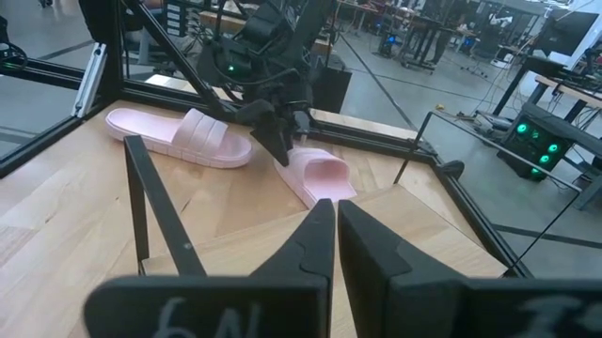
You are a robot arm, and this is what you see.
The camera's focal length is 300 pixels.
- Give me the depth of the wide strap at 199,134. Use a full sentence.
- Looking through the camera, the wide strap at 199,134 is about 48.7 centimetres away.
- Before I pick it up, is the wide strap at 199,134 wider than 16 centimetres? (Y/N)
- N
